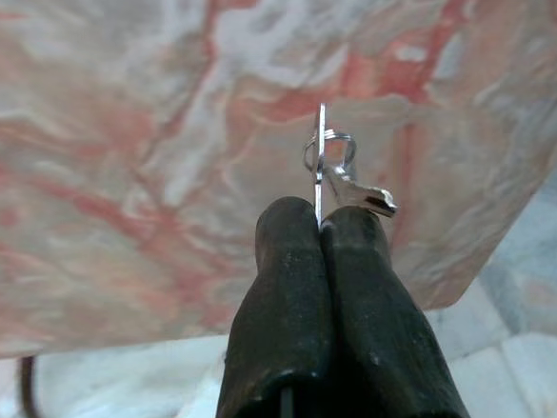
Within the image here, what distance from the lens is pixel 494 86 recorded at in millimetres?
263

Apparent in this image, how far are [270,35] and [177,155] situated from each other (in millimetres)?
104

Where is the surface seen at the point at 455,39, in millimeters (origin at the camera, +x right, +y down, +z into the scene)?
(109, -104, 231)

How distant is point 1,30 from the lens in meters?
0.196

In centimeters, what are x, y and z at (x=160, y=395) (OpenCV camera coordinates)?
(-23.9, 37.8, 78.4)

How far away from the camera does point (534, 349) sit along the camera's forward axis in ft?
2.671

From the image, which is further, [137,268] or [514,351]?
[514,351]

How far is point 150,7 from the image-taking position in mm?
195

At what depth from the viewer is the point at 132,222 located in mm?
311

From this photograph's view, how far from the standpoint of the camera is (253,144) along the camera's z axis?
0.882 feet

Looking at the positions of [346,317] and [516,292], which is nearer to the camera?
[346,317]

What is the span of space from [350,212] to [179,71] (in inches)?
6.75

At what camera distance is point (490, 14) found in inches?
8.80

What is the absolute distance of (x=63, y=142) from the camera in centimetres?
24.8

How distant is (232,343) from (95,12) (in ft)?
0.649

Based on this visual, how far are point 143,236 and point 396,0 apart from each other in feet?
0.835

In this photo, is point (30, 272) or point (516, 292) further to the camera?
point (516, 292)

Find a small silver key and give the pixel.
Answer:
(339,176)
